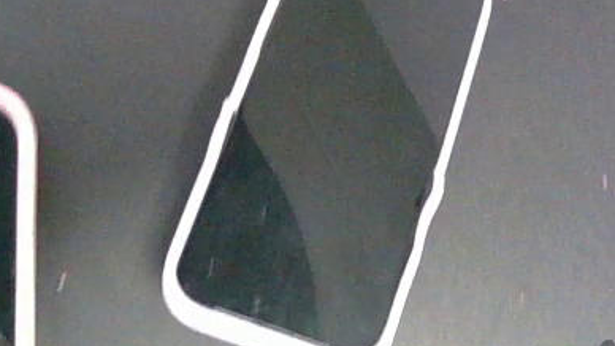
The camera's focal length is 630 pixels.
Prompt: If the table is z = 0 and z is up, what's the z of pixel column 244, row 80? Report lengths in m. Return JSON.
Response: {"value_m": 0.000}

